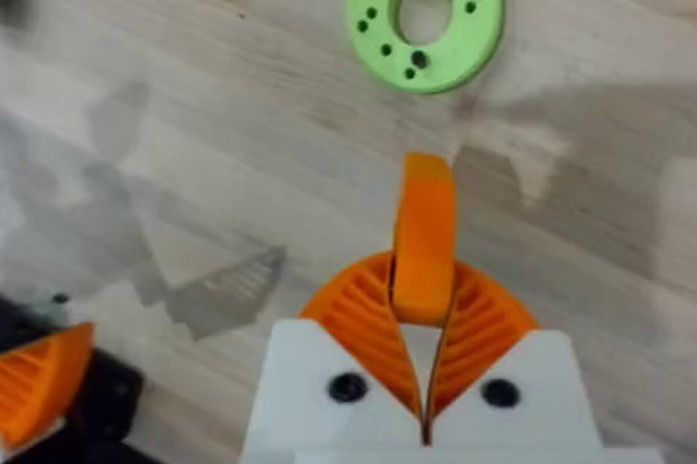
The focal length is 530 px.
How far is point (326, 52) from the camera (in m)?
0.334
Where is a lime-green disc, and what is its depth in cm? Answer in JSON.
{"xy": [424, 69], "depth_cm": 30.5}
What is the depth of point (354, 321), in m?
0.170
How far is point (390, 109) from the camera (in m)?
0.333
